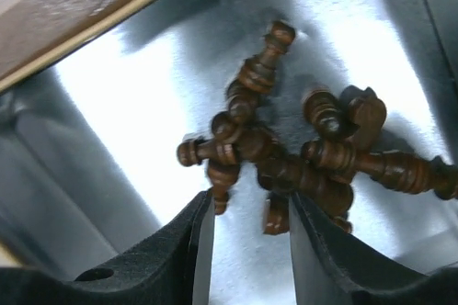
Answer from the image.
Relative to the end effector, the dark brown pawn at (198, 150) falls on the left.
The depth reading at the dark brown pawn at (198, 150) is 18 cm.
